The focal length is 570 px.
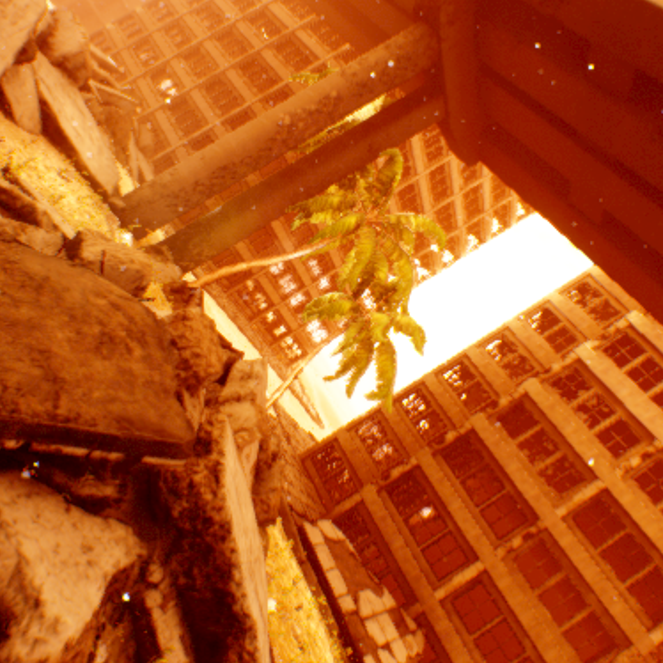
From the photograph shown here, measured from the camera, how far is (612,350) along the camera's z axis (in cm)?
2967

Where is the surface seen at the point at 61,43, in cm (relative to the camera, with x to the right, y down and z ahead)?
(-895, -954, 1756)

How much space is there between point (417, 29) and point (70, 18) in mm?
12324

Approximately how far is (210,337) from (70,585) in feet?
15.8

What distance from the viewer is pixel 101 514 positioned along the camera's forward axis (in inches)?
263

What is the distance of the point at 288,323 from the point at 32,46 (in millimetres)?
37478

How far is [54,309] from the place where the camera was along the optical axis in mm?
5896

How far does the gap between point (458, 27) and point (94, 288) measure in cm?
1857

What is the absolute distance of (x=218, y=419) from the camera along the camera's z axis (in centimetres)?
789

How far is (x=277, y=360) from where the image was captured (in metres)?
52.2

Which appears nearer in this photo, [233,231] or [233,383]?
[233,383]

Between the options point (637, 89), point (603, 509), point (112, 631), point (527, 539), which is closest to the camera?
point (112, 631)

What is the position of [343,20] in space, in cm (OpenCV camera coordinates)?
(67, -1856, 3166)

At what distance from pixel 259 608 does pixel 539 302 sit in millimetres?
30161

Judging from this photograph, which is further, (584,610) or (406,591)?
(406,591)

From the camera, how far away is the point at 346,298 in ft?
70.9

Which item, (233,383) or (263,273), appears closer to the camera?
(233,383)

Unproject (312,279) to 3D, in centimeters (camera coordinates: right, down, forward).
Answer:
(-161, -464, 4772)

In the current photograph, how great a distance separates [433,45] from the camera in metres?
20.2

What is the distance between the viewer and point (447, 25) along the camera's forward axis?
64.0ft

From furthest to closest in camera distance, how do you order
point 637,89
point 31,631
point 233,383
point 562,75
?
point 562,75 > point 637,89 > point 233,383 > point 31,631

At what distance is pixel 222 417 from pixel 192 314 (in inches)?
81.6

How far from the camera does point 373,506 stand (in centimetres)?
2667
